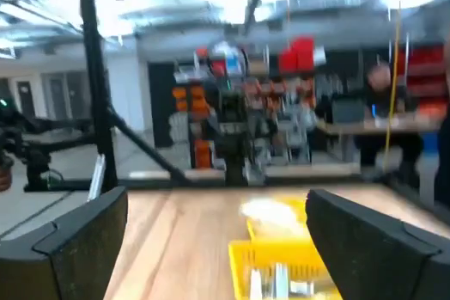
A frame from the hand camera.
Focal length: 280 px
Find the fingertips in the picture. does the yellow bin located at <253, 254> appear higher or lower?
Lower
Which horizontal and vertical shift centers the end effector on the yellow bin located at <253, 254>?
Right 7.9cm, then down 21.0cm
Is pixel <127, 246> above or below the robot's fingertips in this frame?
Below
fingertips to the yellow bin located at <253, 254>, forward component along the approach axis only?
20.8cm
